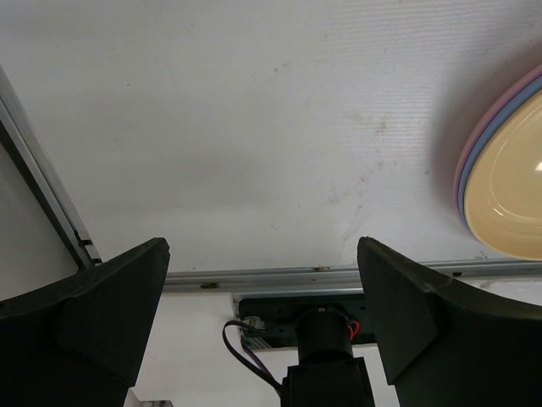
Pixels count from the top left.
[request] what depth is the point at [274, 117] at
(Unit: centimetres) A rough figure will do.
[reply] Approx. 26 cm.
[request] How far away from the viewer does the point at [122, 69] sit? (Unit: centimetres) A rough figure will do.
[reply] Approx. 24 cm.
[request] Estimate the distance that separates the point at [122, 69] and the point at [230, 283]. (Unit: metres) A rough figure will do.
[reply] Approx. 0.24 m.
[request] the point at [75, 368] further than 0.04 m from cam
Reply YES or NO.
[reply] YES.
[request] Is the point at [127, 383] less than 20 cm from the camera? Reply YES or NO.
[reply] YES.
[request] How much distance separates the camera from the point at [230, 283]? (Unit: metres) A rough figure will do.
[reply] Approx. 0.38 m.
